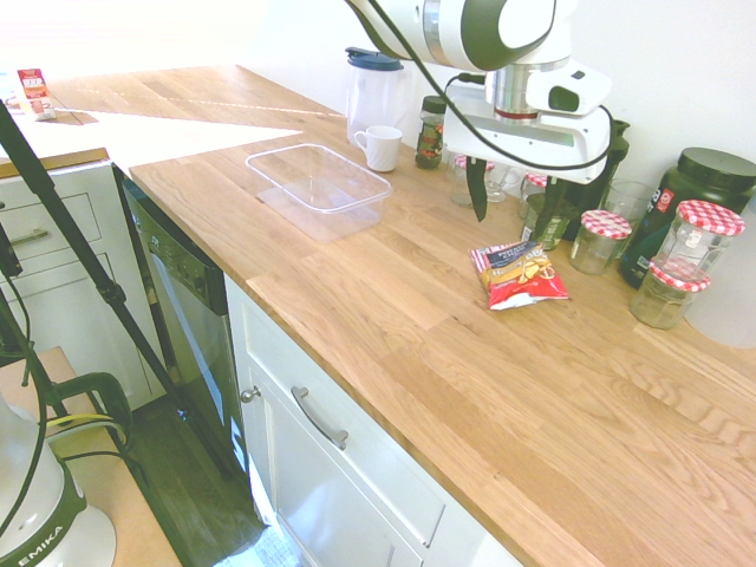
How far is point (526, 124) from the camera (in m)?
0.518
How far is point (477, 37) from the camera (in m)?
0.385
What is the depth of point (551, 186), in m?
0.541
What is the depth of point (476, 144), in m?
0.572
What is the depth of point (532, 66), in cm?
46.0
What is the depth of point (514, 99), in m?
0.485
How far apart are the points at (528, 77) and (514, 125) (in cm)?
6.8
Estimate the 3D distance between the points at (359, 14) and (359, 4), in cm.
2.0
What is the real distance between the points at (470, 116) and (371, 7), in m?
0.178
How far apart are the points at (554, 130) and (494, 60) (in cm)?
13.5
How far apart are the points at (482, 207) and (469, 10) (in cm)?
29.5
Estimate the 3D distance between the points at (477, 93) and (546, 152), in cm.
11.1
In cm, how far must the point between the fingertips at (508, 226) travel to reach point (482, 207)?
4.4
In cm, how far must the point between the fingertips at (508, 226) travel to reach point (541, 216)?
6.1
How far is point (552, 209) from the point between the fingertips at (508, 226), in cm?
6.9
